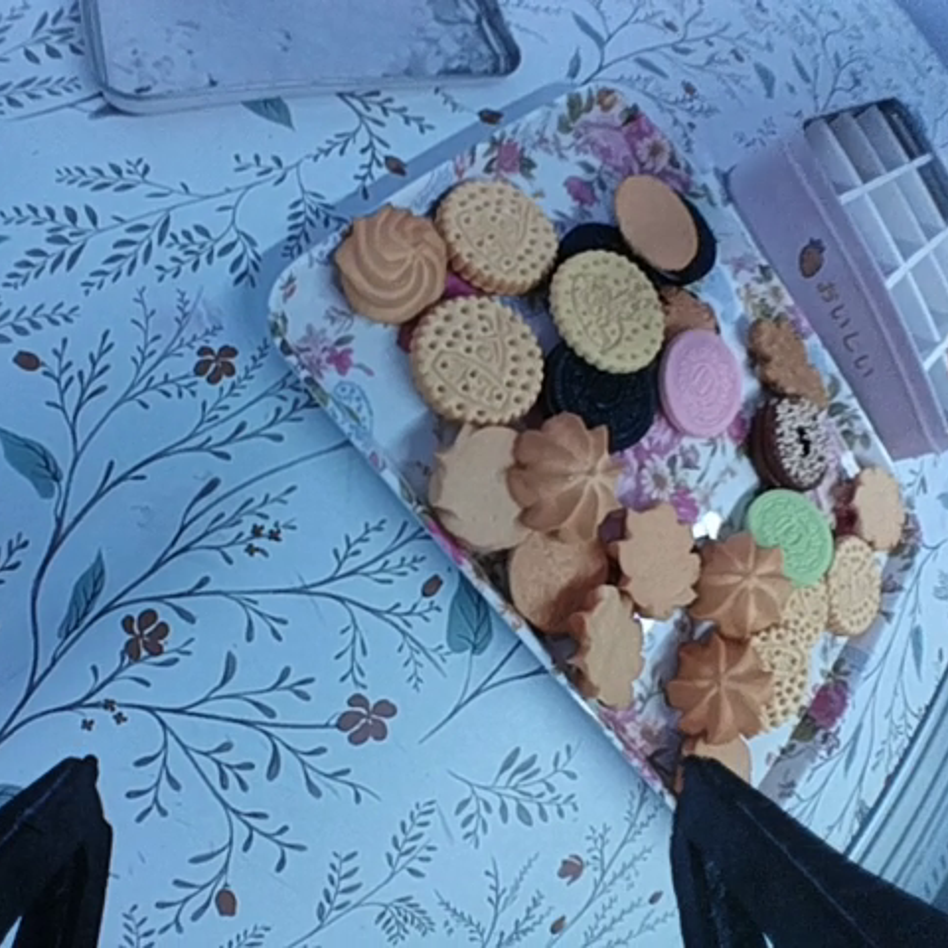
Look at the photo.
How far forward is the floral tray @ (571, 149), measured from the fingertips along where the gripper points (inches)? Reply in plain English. That'd be 9.5 inches.
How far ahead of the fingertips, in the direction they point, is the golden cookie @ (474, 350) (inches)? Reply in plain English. I'd say 6.2 inches.
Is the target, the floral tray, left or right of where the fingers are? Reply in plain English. From what I can see, right.
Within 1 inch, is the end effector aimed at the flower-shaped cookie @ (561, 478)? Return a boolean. False
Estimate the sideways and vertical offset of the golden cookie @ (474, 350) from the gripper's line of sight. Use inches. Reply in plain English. 1.1 inches to the right and 1.0 inches up should do it.
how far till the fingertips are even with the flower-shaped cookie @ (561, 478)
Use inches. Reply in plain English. 4.9 inches along the approach axis.
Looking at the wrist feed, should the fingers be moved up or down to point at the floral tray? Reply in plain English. Move the hand up.
